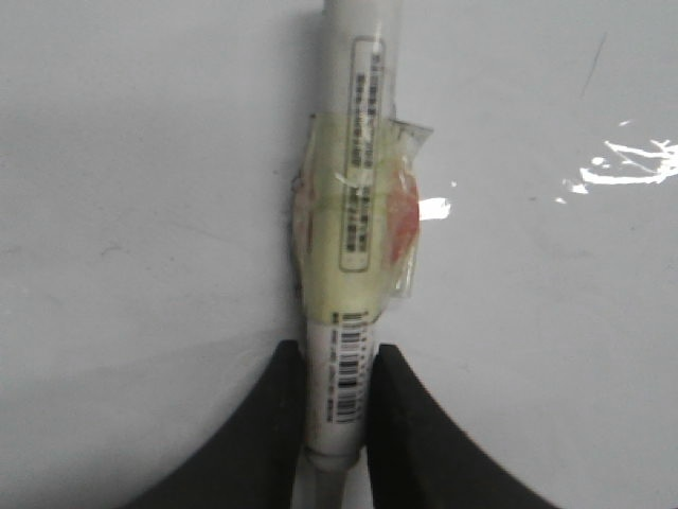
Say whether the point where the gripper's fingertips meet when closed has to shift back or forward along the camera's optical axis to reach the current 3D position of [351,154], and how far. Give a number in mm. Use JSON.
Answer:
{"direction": "back", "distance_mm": 18}

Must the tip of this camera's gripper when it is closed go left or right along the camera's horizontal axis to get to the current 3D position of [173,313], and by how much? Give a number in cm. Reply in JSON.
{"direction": "left", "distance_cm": 3.9}

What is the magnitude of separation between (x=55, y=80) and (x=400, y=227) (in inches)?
3.22

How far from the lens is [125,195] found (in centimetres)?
12.0

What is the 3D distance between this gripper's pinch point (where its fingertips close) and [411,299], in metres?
0.031

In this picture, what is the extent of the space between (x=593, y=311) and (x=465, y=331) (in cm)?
3.8

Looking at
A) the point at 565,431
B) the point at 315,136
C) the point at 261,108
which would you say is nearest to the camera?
the point at 315,136

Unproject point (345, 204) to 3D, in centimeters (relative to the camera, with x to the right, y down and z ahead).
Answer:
(0.1, -0.6, 10.0)

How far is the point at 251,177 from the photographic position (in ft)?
0.409

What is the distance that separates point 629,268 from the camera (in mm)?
146

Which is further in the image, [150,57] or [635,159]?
[635,159]

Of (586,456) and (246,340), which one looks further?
(586,456)

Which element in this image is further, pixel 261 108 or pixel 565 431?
pixel 565 431

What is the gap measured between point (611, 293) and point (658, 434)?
4.6 cm

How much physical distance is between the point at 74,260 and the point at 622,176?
139mm

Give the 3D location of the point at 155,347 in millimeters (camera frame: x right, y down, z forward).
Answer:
(-44, 27, 124)

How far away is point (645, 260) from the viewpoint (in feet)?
0.482

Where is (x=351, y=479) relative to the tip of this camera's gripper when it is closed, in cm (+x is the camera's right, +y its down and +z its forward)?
(0.3, 2.5, 0.7)

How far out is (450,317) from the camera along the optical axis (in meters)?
0.138

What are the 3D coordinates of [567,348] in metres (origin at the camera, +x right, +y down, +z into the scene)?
(0.063, 0.032, 0.146)

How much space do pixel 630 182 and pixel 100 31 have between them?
0.451ft

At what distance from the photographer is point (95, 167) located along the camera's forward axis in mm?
118

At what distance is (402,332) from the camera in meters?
0.135

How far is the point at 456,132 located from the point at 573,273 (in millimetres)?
51

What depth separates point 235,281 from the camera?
12.5 centimetres

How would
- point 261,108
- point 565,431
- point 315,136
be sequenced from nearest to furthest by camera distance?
1. point 315,136
2. point 261,108
3. point 565,431

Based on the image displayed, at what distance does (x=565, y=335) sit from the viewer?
0.476 feet
